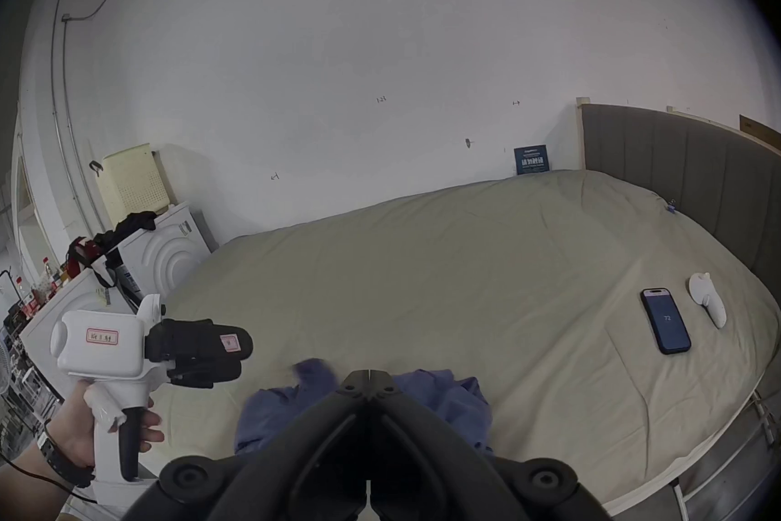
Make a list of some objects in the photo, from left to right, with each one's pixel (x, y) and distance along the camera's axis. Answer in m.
1. white washing machine: [157, 261]; 1.022 m
2. dark blue box: [531, 159]; 1.029 m

